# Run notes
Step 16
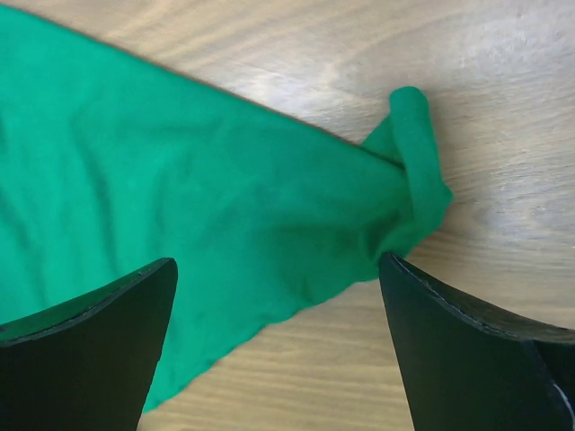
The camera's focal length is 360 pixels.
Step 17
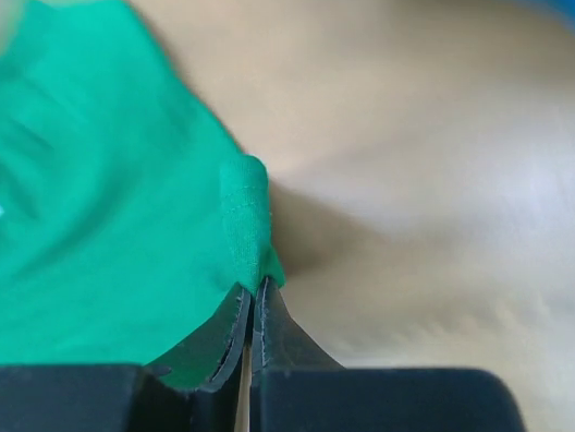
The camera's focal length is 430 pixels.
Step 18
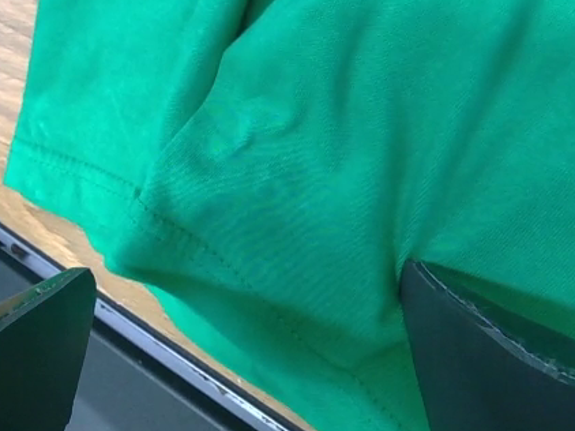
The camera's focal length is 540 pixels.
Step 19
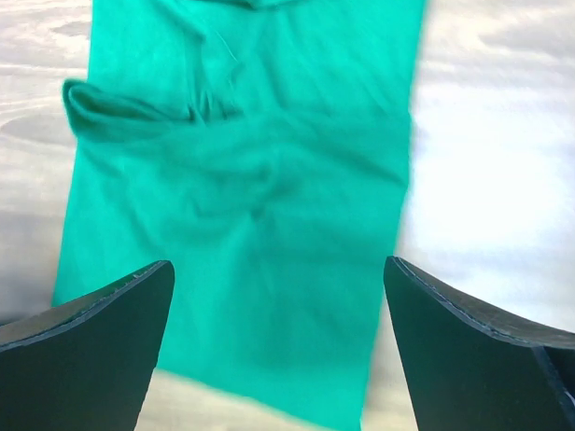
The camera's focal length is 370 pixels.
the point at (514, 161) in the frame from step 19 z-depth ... 216 mm
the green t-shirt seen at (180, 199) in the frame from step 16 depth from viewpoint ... 206 mm
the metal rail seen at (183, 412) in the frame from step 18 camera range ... 216 mm
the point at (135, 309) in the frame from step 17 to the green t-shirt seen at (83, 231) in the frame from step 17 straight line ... 80 mm
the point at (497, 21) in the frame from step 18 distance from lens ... 120 mm
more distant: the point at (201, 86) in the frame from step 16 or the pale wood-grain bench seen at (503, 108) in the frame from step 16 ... The point at (201, 86) in the frame from step 16
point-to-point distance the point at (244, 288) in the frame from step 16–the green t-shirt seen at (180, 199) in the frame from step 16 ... 65 mm
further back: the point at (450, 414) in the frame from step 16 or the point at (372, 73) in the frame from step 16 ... The point at (372, 73) in the frame from step 16
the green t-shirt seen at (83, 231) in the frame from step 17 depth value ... 349 mm
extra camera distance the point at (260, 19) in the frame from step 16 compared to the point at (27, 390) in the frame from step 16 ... 97 mm
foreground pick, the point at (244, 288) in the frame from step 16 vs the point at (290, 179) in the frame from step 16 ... The point at (290, 179) in the frame from step 16
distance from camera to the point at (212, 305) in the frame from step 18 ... 166 mm
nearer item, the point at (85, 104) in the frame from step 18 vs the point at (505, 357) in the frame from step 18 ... The point at (505, 357) in the frame from step 18
